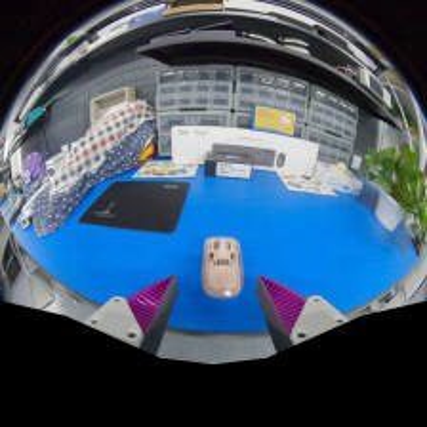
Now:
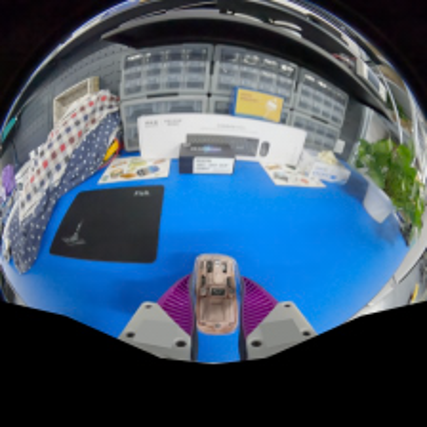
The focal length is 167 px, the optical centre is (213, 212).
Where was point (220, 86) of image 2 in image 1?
[241, 104]
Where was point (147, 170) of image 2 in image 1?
[177, 171]
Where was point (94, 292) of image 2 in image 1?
[114, 250]
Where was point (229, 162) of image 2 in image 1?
[247, 168]
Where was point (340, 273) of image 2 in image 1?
[342, 264]
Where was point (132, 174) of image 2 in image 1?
[163, 173]
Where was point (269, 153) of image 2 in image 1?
[285, 164]
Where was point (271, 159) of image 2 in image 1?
[287, 169]
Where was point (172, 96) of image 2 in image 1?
[201, 110]
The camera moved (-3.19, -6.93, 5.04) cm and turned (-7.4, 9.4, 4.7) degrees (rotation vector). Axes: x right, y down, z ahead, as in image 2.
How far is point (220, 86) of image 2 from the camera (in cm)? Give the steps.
Same point in image 1: (241, 104)
Lens distortion: too large to triangulate
Estimated depth ≈ 39.7 cm
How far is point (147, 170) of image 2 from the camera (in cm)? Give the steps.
Same point in image 1: (177, 171)
Lens distortion: too large to triangulate
Estimated depth ≈ 43.4 cm
